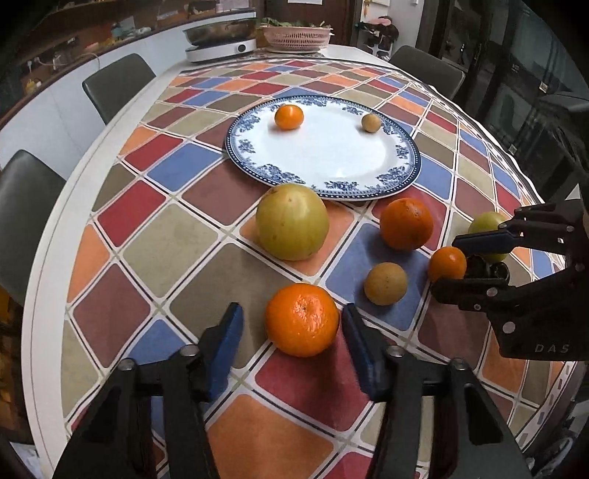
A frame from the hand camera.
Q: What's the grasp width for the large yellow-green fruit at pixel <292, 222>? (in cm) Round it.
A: 5 centimeters
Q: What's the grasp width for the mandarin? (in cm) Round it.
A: 4 centimeters
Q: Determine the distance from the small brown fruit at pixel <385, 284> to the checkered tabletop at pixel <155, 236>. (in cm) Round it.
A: 18 centimeters
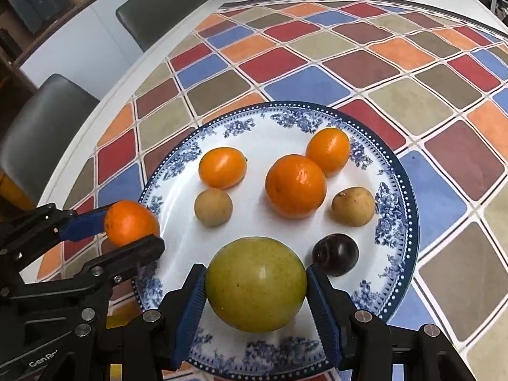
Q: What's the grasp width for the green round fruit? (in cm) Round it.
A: 5 centimeters
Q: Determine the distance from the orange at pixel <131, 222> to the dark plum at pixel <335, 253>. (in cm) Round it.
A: 12 centimeters
